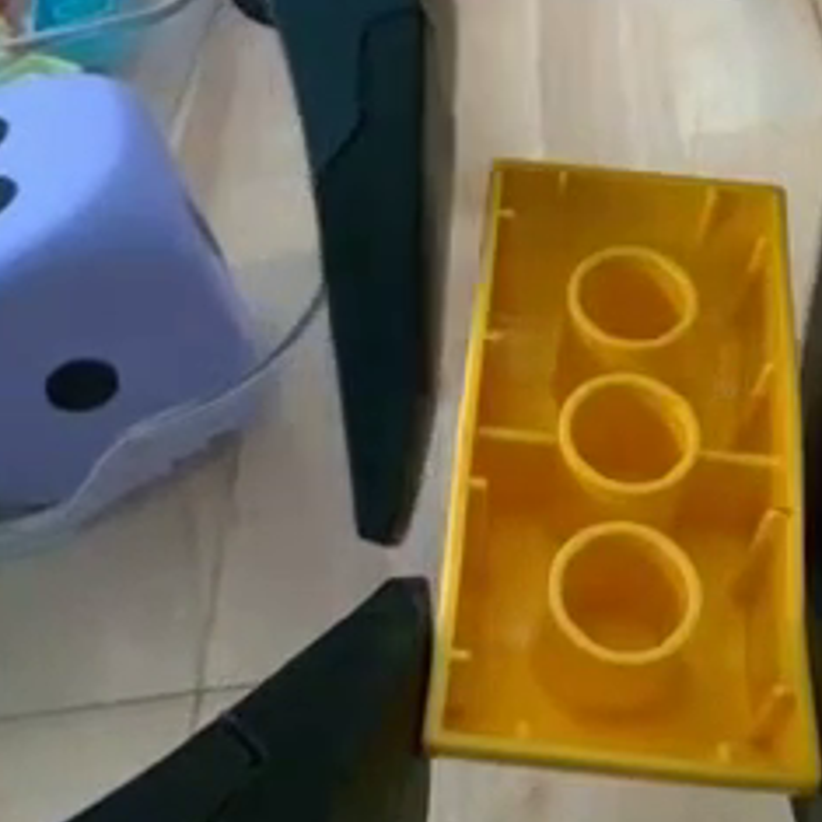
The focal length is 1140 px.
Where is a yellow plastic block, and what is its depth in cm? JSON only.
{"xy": [620, 606], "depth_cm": 10.1}
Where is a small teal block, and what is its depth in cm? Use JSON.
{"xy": [85, 5], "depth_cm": 45.9}
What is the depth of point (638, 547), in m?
0.100
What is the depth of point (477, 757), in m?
0.088
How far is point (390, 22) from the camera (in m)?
0.109
